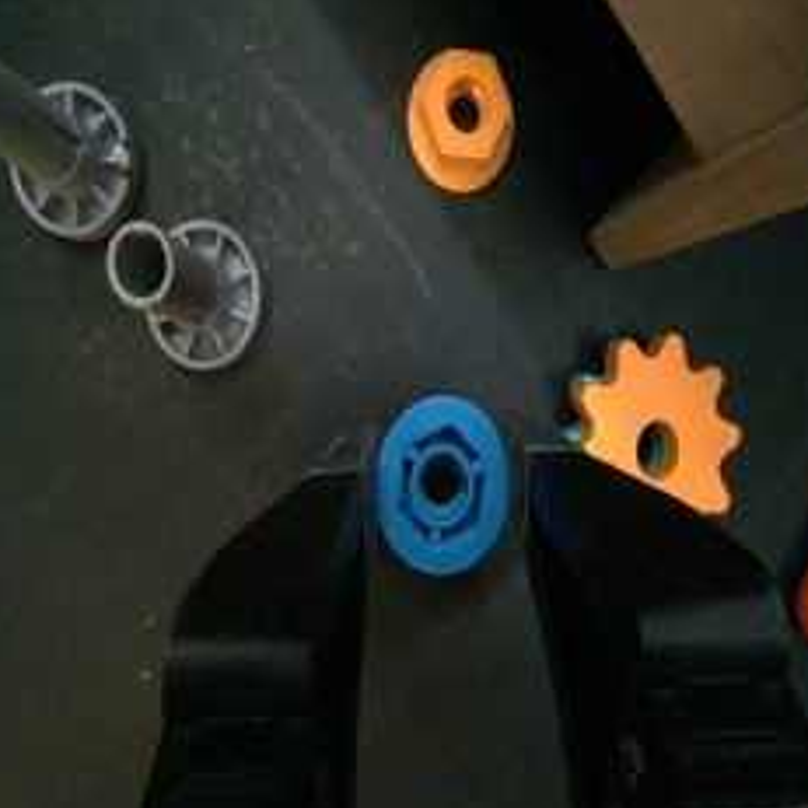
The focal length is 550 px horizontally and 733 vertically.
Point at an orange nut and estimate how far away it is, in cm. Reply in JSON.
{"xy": [459, 124], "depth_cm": 17.1}
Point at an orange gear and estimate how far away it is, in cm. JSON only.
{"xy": [655, 421], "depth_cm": 16.2}
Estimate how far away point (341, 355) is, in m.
0.169
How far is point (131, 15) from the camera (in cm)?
16.5
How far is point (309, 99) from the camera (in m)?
0.169
